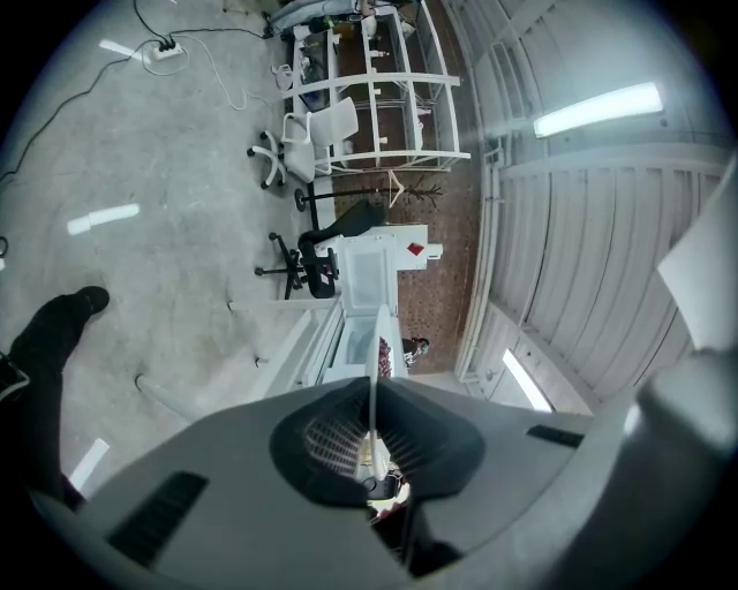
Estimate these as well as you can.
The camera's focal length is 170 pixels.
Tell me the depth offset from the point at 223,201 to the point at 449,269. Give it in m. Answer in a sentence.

How much farther the point at 449,269 is than the point at 223,201 from the camera: 1.62m.

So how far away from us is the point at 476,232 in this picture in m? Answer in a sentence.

In camera coordinates, the point at 476,232 has a depth of 2.15m.

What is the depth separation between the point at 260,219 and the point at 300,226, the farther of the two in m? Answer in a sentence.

The point at 300,226 sits deeper in the scene than the point at 260,219, by 0.66m.

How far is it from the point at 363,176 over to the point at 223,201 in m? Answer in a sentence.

Measured in 3D, the distance from the point at 363,176 to the point at 223,201 is 1.66m.

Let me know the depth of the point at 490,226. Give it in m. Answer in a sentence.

Relative to the camera, the point at 490,226 sits at a depth of 1.82m.

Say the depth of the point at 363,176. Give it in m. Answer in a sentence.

The range from the camera to the point at 363,176 is 1.93m.

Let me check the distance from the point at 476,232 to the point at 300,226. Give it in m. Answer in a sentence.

The 3D distance between the point at 476,232 and the point at 300,226 comes to 2.30m.

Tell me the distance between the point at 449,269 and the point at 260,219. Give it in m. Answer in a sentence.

The point at 260,219 lies at a distance from the point at 449,269 of about 2.37m.

